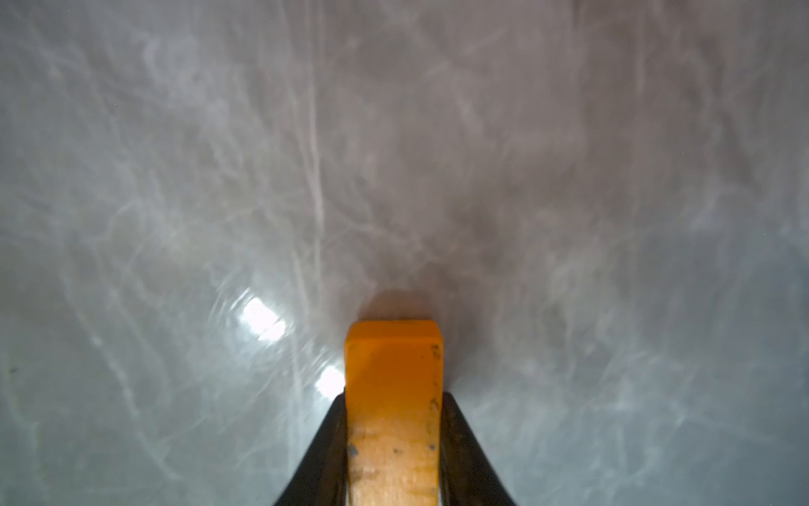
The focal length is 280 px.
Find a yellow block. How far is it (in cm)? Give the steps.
Position in the image: (394, 352)
Opposite edges: (346, 413), (440, 413)
Apparent size = 440 − 346 = 94 px
Physical size ≈ 2.7 cm
Distance = focal length × physical size / apparent size = 280 × 2.7 / 94 = 8.0 cm
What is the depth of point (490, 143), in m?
0.082
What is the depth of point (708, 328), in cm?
9.1
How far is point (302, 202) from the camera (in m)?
0.087
